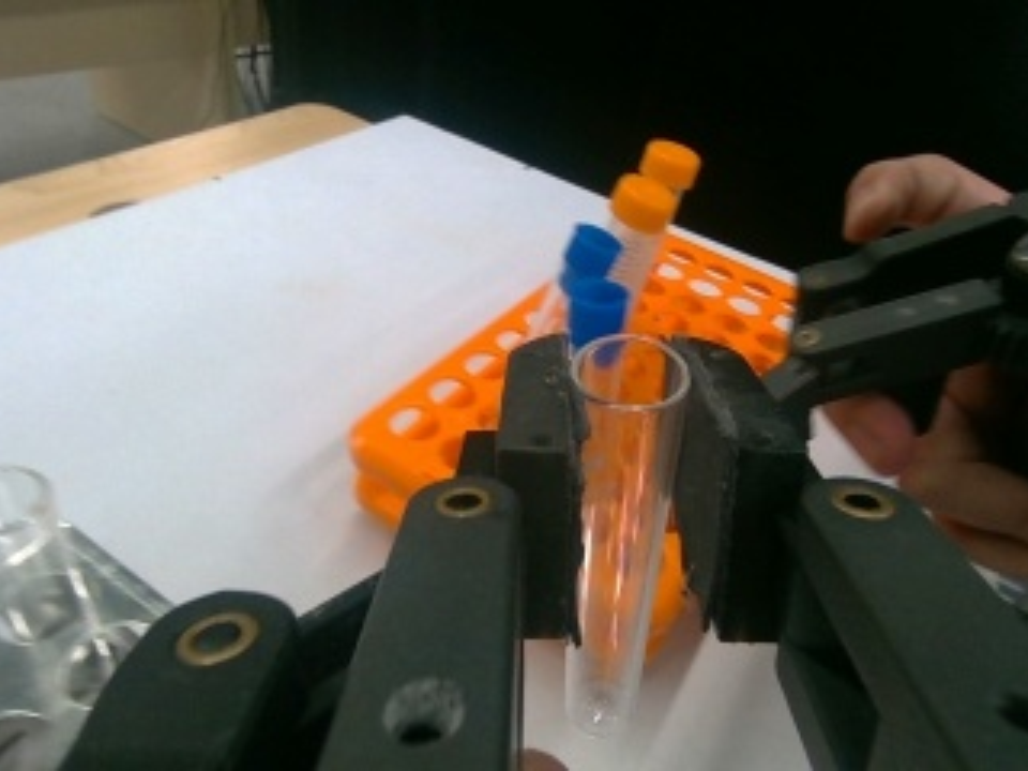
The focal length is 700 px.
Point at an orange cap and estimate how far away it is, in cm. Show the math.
Pixel: (640, 200)
Edges: (614, 189), (669, 216)
Size in the image = sqrt((669 - 614)^2 + (216 - 189)^2) = 61 px
True size: about 2.0 cm
Distance = focal length * true size / size in the image = 700 * 2.0 / 61 = 23.0 cm
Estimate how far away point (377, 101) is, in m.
1.396
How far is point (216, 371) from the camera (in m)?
0.316
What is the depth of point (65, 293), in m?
0.337
